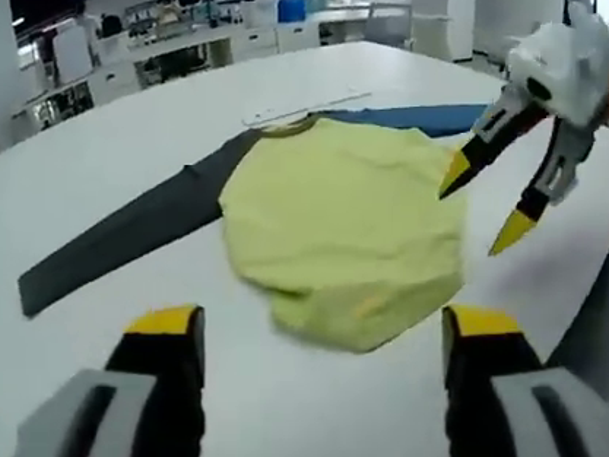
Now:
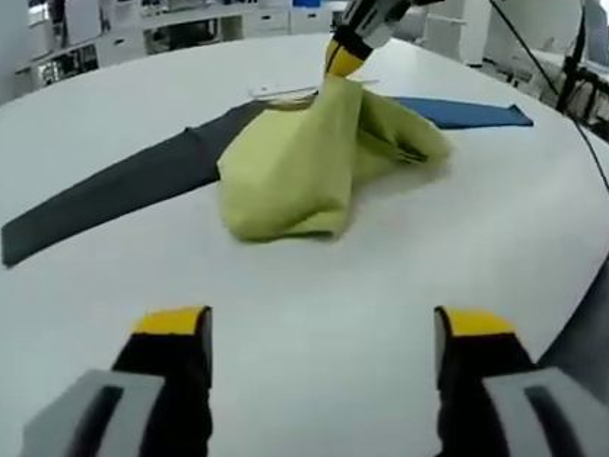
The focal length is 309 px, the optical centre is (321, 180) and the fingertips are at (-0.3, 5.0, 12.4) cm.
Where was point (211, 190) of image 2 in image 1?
[215, 227]
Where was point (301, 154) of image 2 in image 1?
[300, 180]
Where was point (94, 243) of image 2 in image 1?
[109, 289]
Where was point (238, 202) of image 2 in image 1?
[243, 237]
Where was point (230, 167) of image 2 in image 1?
[231, 202]
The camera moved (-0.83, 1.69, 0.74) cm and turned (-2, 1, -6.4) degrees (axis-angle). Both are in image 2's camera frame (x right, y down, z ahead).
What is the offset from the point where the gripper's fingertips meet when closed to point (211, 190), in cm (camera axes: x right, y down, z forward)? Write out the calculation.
Same point in image 1: (215, 227)
Lens distortion: too large to triangulate
Estimated depth ≈ 33.0 cm
Right of the camera ≈ -12.3 cm
Down from the camera ≈ 1.1 cm
From the fingertips = (right, down, depth) − fingertips = (-12.3, 1.1, 33.0) − (-0.3, 5.0, 12.4) = (-12.0, -3.9, 20.6) cm
Between the fingers? no
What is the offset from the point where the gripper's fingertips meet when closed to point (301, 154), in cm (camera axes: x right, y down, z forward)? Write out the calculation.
Same point in image 1: (300, 180)
Lens distortion: too large to triangulate
Estimated depth ≈ 30.5 cm
Right of the camera = (x − centre x) × depth ÷ focal length = (301 − 321) × 30.5 ÷ 309 = -2.0 cm
Down from the camera = (y − centre y) × depth ÷ focal length = (154 − 180) × 30.5 ÷ 309 = -2.6 cm
From the fingertips = (right, down, depth) − fingertips = (-2.0, -2.6, 30.5) − (-0.3, 5.0, 12.4) = (-1.7, -7.6, 18.1) cm
Between the fingers? no
